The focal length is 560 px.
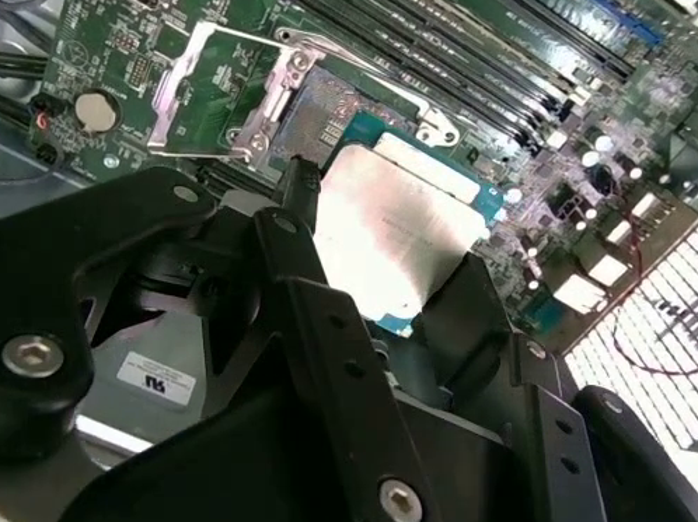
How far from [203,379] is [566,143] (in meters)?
0.211

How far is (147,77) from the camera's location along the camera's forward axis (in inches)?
10.74

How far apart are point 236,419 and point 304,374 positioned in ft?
0.037

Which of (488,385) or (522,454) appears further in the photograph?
(488,385)

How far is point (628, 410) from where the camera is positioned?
115mm

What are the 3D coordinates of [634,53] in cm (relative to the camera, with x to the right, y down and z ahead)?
(13.4, -9.7, 26.1)

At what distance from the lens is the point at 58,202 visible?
3.52 inches

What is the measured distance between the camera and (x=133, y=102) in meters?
0.280

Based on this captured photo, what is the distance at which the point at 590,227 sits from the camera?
307 millimetres

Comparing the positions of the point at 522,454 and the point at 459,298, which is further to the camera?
the point at 459,298

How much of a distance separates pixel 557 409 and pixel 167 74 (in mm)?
190

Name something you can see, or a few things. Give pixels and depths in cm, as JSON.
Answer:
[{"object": "cpu", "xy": [393, 224], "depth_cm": 14.7}]

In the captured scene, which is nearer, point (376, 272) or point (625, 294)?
point (376, 272)

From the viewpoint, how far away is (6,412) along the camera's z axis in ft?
0.191

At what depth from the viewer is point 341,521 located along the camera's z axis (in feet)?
0.200

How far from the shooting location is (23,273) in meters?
0.073

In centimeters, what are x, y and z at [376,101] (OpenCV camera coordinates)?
(1.3, -7.8, 27.4)
